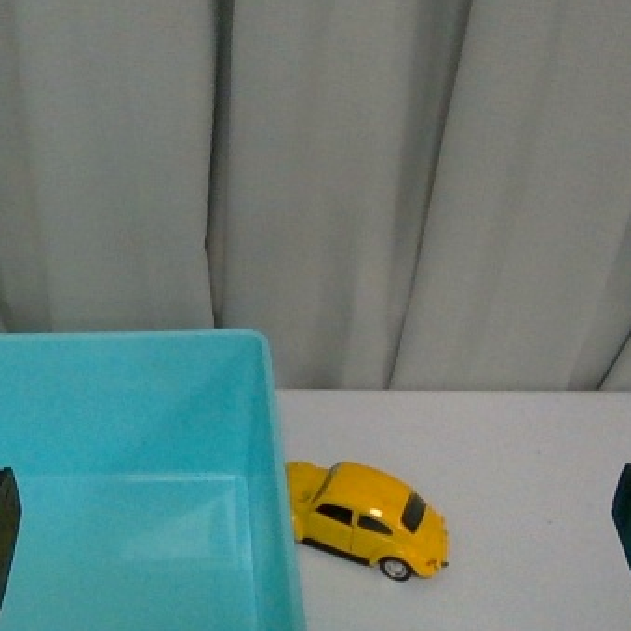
fingertip plane to the toy at (369, 518) ... 0.205 meters
offset from gripper axis to the toy at (369, 518) ... 0.060 meters to the right and 0.215 meters down
